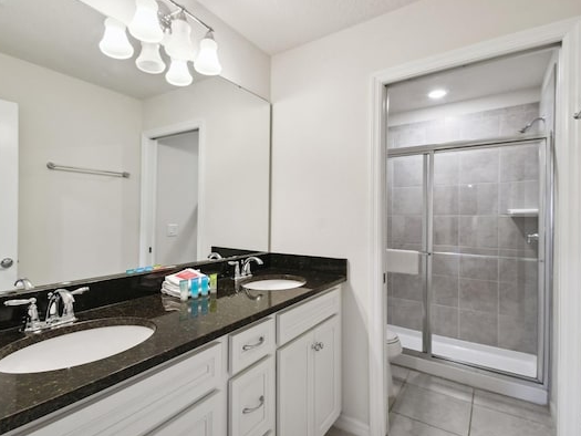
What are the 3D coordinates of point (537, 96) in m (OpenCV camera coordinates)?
(2.13, -1.06, 2.80)

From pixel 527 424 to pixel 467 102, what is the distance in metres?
2.62

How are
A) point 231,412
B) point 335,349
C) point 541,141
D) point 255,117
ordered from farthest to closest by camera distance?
1. point 541,141
2. point 255,117
3. point 335,349
4. point 231,412

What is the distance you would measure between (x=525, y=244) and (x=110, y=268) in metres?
3.24

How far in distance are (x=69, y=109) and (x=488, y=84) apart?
3.08m

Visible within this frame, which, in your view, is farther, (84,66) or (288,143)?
(288,143)

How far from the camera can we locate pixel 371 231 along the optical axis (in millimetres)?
1773

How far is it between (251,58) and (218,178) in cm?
85

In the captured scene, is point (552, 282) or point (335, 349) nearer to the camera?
point (335, 349)

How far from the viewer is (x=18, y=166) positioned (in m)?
0.97

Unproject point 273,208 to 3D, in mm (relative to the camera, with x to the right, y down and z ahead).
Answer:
(-125, -68, 2137)

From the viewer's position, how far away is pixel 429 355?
8.75 ft

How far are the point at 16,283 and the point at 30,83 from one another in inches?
27.6

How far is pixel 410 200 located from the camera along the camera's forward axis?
3249 mm

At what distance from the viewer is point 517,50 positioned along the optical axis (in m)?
1.45

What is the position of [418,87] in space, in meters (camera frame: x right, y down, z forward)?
(1.12, -1.15, 2.75)

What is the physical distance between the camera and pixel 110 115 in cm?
124

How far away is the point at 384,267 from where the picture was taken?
1794 millimetres

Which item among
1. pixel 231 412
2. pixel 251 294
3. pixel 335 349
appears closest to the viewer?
pixel 231 412

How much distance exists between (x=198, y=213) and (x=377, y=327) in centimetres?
122

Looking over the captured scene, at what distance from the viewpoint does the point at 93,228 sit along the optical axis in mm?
1199

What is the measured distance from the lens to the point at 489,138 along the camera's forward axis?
2.68m

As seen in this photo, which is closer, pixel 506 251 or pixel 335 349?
pixel 335 349
